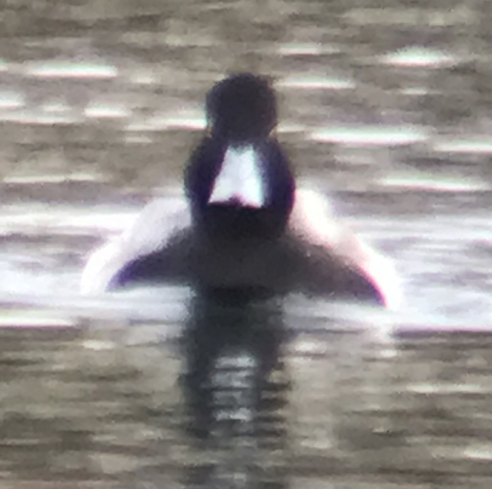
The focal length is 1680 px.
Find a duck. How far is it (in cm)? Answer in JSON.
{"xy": [243, 219], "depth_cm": 91.5}
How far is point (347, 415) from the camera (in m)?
0.91
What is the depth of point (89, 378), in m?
0.92
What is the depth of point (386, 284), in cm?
96.3
